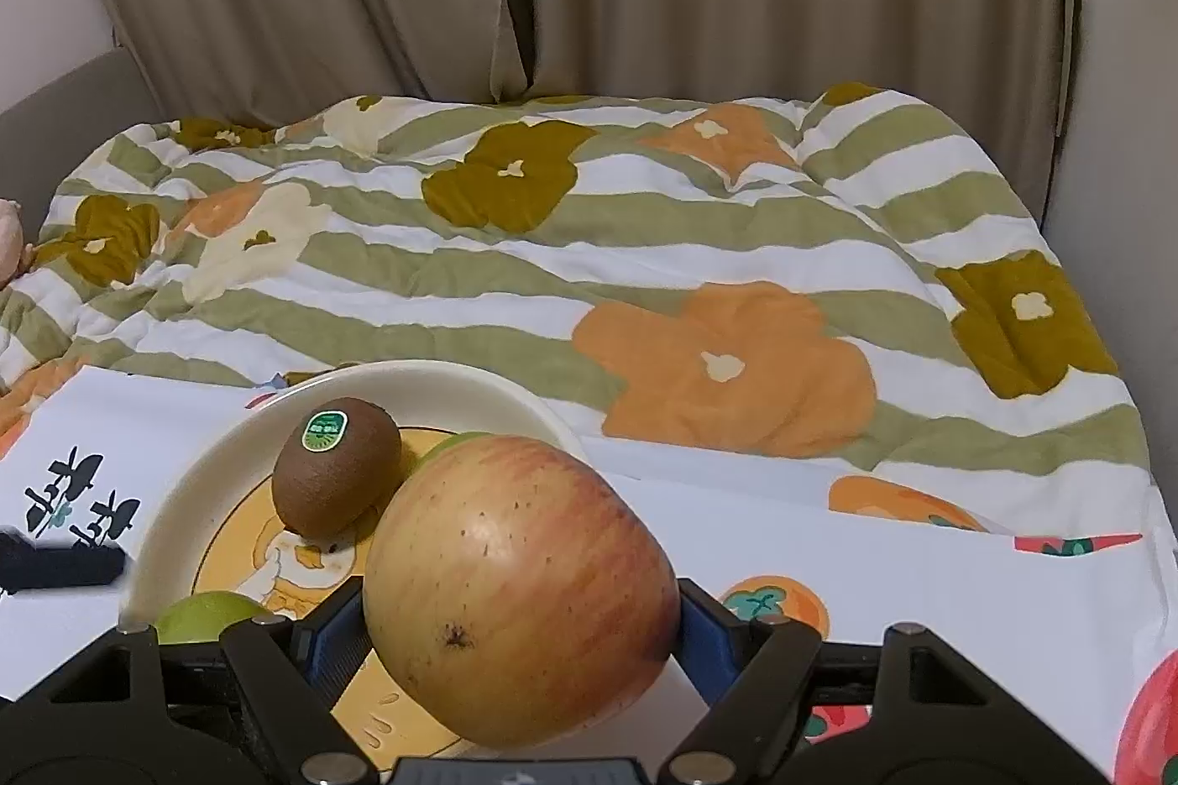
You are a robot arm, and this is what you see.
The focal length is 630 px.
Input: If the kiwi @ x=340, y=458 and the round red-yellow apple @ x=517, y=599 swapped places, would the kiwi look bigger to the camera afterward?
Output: yes
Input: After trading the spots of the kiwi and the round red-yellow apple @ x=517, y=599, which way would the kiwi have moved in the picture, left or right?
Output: right
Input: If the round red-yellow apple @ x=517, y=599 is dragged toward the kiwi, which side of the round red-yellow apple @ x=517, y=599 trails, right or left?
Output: right
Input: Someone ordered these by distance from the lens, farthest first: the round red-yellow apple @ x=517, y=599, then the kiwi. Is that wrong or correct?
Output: wrong
